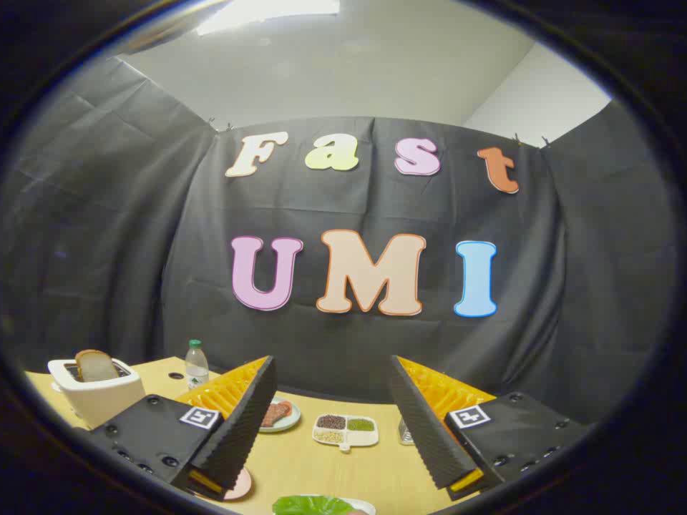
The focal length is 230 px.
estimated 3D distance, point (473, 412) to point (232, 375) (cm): 11.8
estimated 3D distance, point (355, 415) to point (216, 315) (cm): 67.9
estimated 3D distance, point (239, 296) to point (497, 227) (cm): 108.0
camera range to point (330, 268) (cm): 83.2
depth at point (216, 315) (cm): 82.9
